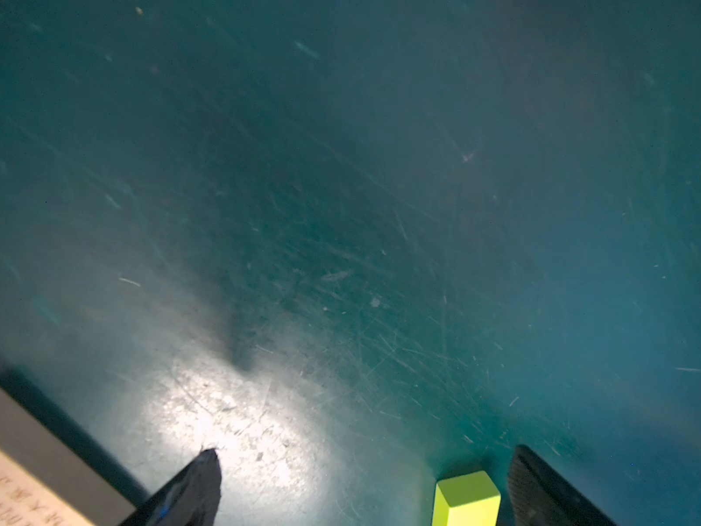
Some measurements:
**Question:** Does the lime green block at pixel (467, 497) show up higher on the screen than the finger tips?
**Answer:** no

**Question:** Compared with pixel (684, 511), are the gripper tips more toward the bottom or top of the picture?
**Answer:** top

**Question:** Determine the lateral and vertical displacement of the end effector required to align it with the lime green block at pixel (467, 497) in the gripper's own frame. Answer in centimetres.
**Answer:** right: 5.1 centimetres / down: 7.7 centimetres

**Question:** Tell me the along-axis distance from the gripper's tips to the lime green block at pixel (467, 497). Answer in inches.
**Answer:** roughly 0.9 inches

